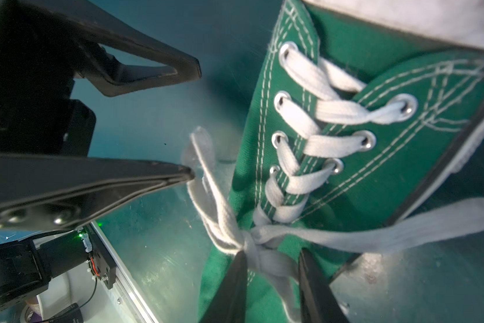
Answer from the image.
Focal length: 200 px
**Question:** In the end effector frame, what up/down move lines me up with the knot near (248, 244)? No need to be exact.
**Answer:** Up 7 mm.

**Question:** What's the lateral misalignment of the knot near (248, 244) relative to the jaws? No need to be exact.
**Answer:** Left 8 mm.

